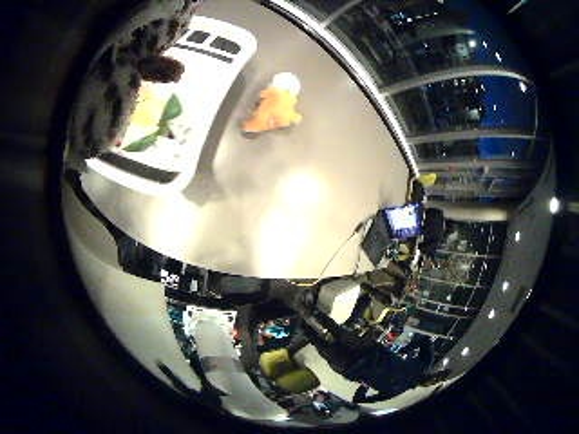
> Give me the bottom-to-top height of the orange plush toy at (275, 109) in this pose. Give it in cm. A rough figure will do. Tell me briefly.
Its top is 9 centimeters up.
